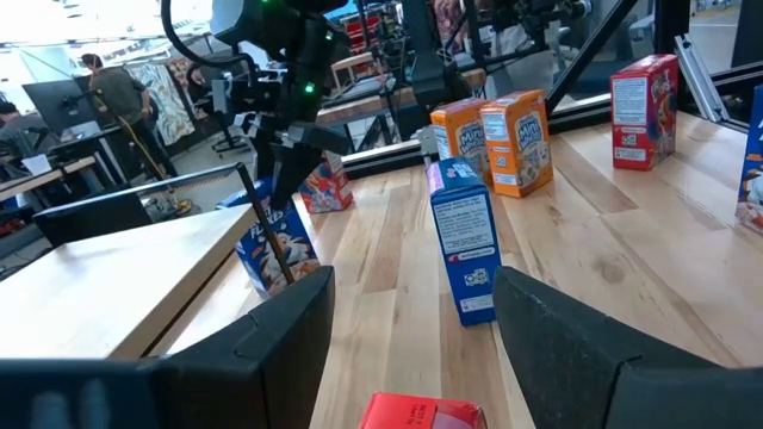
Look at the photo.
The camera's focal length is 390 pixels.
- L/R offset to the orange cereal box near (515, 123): 14.9cm to the right
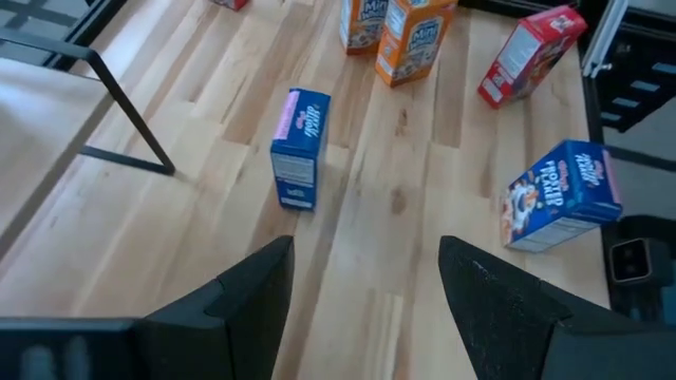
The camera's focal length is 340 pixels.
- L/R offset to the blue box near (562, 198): 19.4cm to the right
